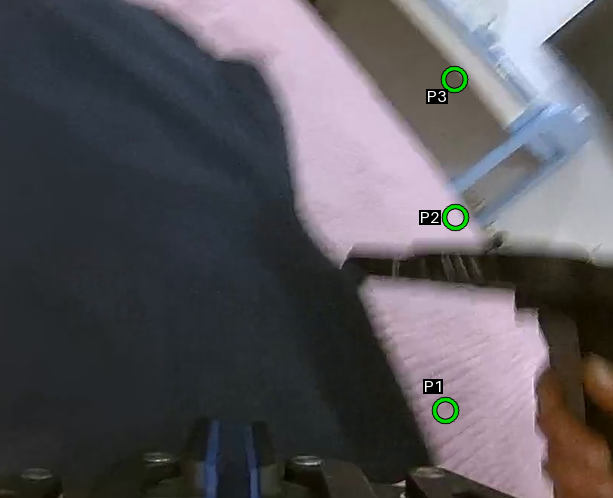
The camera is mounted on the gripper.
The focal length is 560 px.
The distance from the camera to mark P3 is 73.1 inches.
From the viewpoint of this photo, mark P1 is 16.9 inches away.
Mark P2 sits 32.2 inches from the camera.
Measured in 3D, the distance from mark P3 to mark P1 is 65.0 inches.
